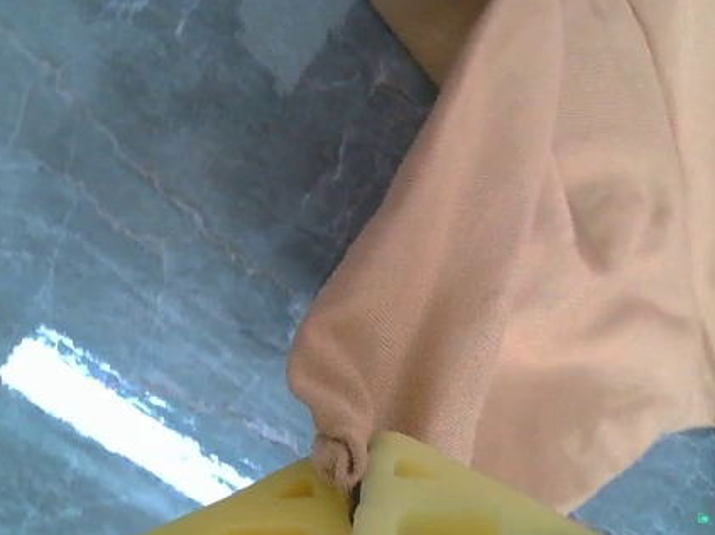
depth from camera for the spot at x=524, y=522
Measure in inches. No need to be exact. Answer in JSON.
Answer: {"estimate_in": 3}
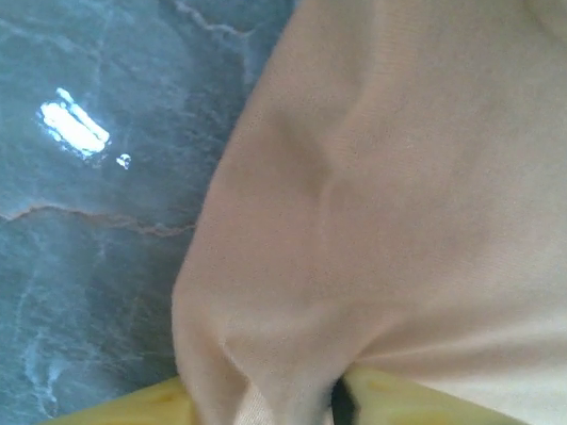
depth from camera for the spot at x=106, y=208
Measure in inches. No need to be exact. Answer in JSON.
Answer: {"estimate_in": 3}
